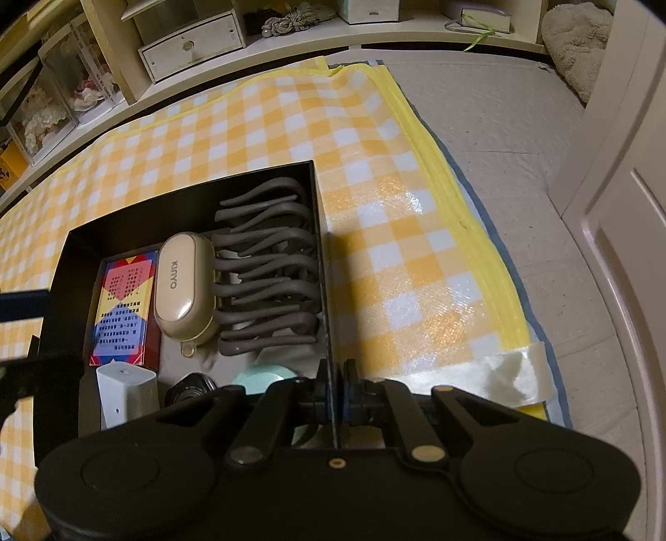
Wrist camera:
Where in the image do you see a colorful card box, and how far from the camera (in cm)?
Answer:
(123, 308), 19.0 centimetres
How much distance separates the camera from the white block at (124, 395), in cm?
Answer:
12.3
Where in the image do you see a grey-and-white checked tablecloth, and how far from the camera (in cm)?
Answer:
Not visible
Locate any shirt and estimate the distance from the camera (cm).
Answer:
Not in the image
The spot at (518, 315) is how far from the gray wavy rack at (271, 266), in cm?
Answer:
14.1
